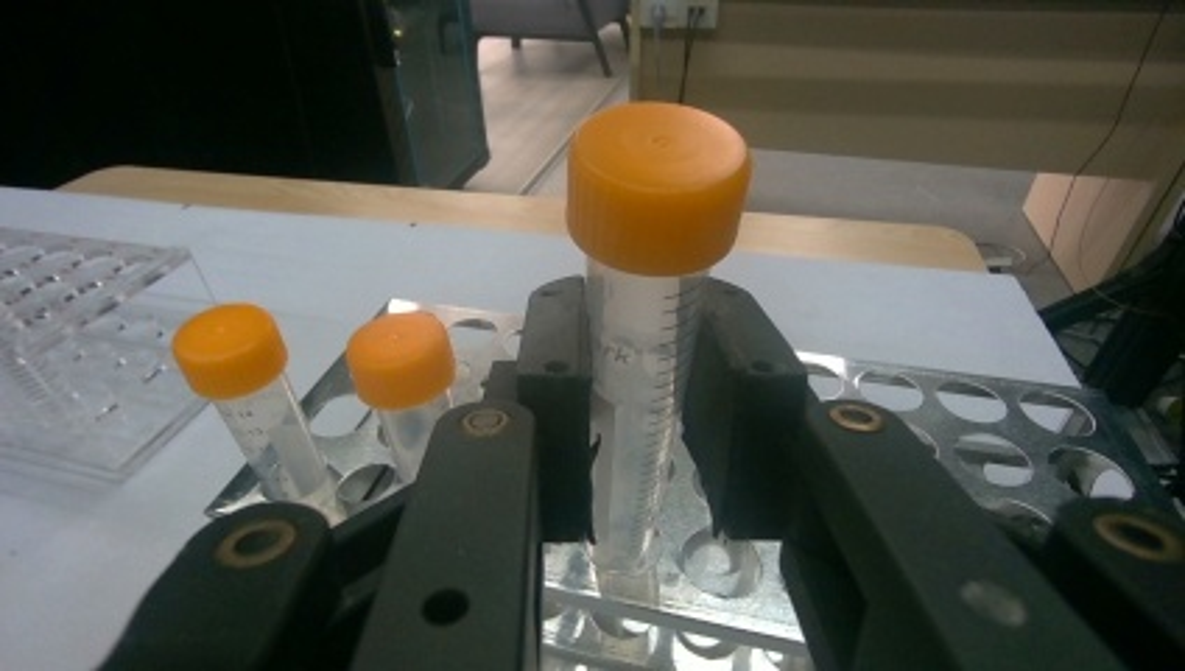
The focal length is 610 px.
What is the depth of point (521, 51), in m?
3.78
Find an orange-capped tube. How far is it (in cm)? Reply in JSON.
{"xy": [227, 342], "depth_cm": 12.8}
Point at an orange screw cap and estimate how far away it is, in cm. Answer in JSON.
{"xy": [401, 362], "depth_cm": 12.0}
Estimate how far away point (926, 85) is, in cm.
126.8
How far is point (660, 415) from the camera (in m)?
0.09
